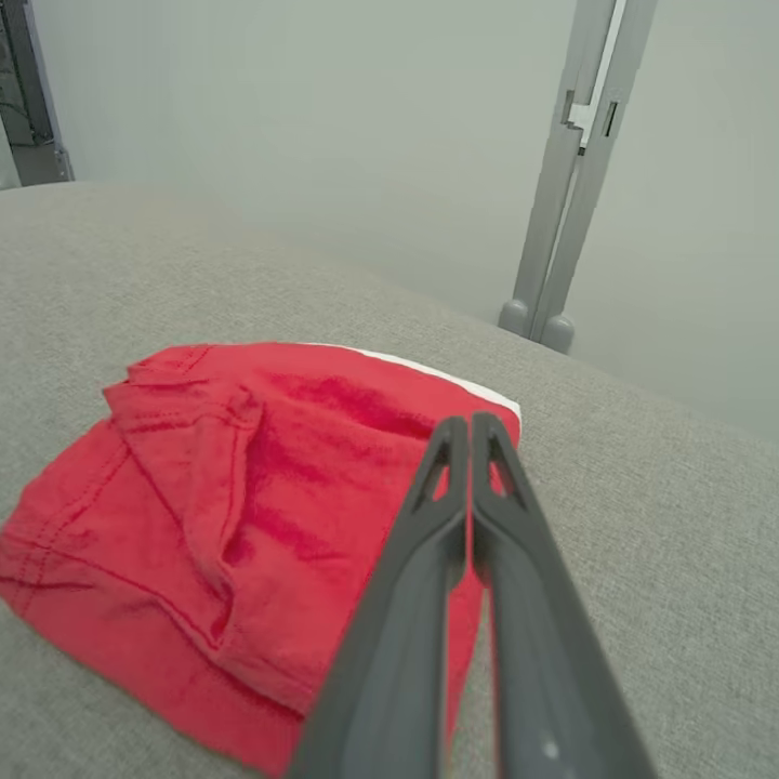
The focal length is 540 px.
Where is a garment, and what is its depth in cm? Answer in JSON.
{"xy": [187, 548], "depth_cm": 17.8}
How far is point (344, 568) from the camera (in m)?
0.174
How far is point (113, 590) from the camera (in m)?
0.171
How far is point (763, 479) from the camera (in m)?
0.313
